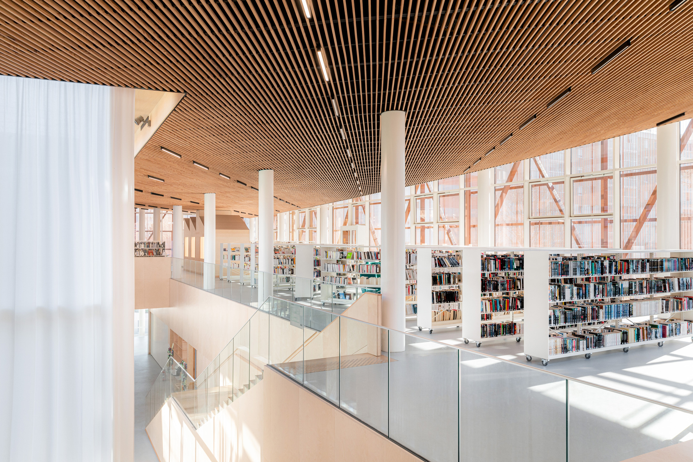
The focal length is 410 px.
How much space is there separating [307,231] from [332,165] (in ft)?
55.8

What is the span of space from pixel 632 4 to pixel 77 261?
596 centimetres

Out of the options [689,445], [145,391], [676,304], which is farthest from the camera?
[145,391]

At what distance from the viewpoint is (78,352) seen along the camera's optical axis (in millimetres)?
4281

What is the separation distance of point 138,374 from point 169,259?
6487 millimetres

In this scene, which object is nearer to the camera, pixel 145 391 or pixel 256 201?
pixel 145 391

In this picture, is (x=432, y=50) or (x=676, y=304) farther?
(x=676, y=304)

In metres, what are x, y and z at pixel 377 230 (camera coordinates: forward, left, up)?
(21.34, -1.64, 0.02)

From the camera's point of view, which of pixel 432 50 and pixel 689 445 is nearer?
pixel 689 445

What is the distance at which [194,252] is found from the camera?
906 inches

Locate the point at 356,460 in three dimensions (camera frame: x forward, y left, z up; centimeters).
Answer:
(366, -9, -207)

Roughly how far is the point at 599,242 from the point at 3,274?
44.3 feet

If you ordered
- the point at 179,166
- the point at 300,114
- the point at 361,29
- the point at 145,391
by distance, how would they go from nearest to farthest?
the point at 361,29
the point at 300,114
the point at 179,166
the point at 145,391

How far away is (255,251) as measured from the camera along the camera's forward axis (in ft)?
49.3

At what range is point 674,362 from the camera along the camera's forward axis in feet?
21.0

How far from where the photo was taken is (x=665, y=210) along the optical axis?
9.72 m

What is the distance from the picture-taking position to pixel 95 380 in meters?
4.32

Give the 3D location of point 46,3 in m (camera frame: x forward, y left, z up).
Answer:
(3.29, 2.42, 1.83)

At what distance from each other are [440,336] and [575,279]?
9.02ft

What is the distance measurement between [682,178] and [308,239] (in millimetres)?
21013

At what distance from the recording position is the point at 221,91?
543cm

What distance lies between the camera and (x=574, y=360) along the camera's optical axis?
21.2 ft

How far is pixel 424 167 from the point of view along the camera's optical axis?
11664 millimetres
